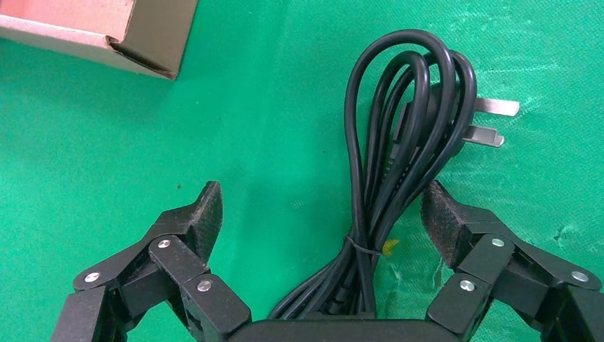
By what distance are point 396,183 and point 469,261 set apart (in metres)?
0.068

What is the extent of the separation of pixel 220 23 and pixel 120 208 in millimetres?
160

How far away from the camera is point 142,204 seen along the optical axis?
0.773 feet

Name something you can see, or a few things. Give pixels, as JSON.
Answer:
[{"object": "data cable", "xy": [399, 142]}]

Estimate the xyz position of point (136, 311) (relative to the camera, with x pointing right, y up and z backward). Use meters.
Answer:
(-0.055, -0.045, -0.101)

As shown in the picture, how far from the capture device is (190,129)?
0.733 ft

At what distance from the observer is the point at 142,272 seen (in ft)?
0.329

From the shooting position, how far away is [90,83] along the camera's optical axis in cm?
25.1

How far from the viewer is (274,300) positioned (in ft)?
0.676

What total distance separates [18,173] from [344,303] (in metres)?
0.302

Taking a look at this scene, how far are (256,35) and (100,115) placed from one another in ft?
0.478

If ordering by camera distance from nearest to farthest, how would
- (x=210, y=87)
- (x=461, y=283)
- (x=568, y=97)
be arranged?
(x=461, y=283) → (x=568, y=97) → (x=210, y=87)

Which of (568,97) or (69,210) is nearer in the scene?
(568,97)

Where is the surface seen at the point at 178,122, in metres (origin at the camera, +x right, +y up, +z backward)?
(-0.091, 0.038, -0.226)

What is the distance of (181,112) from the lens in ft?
0.740

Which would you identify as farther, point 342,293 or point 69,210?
point 69,210

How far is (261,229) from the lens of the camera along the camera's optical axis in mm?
209

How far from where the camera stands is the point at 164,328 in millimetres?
233
